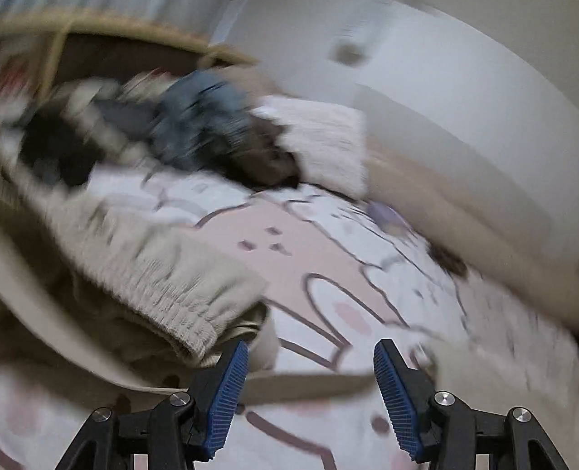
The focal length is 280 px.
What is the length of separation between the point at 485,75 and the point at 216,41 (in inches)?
53.92

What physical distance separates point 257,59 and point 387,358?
1.516 metres

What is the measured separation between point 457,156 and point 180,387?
49.54 inches

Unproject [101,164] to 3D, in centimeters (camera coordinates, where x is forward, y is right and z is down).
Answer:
(46.0, -37.7, -15.4)

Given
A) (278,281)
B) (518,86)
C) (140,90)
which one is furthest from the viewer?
(518,86)

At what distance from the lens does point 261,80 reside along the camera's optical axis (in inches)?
42.37

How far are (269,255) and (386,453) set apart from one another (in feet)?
1.008

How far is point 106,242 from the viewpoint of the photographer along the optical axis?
0.169 metres

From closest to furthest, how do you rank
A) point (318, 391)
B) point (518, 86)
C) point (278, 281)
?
point (318, 391) < point (278, 281) < point (518, 86)

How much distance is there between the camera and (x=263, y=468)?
15.1 cm

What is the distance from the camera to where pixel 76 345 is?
0.453ft

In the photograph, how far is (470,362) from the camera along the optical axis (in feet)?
0.857

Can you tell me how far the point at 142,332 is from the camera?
0.170m

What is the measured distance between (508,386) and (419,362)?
0.137 m

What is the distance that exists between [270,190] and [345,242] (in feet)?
0.715

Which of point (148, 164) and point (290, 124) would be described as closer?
point (148, 164)

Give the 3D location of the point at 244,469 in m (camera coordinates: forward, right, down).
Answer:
(0.145, -0.037, 0.163)

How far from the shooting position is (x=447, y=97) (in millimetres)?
971

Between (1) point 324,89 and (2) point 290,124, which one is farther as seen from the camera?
(1) point 324,89

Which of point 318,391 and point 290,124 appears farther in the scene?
point 290,124

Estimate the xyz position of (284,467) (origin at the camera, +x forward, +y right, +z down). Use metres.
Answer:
(0.156, -0.007, 0.172)

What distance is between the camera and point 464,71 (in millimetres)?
898

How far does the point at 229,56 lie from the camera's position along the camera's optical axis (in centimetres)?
108.1
